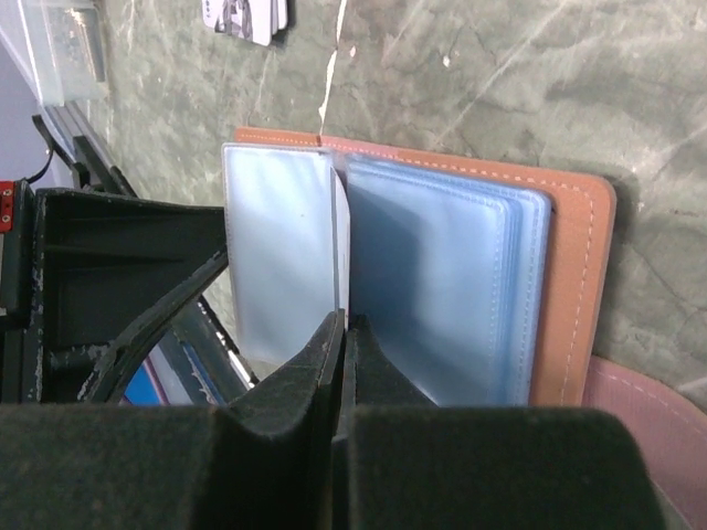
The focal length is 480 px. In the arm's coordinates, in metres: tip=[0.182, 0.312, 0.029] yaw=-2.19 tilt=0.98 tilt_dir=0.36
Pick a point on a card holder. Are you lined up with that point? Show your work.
Card holder: pixel (446, 229)
Going straight down, the gripper lands at: (376, 312)
Error right in the picture ≈ 0.026 m
Error up in the picture ≈ 0.034 m
Picture right, in the arm's axes = (cos(yaw), sin(yaw)) = (cos(-2.19), sin(-2.19)) = (-0.580, -0.814)
Picture up, in the arm's axes = (-sin(yaw), cos(yaw)) = (0.814, -0.580)
Move = error right * picture right + error up * picture up = 0.026 * (-0.580, -0.814) + 0.034 * (0.814, -0.580) = (0.013, -0.041) m
Goal = tip + move = (0.182, 0.312) + (0.013, -0.041) = (0.195, 0.271) m
Length of the move = sqrt(0.013^2 + (-0.041)^2) = 0.043 m
Lined up (within 0.02 m)? 0.043 >= 0.02, so no
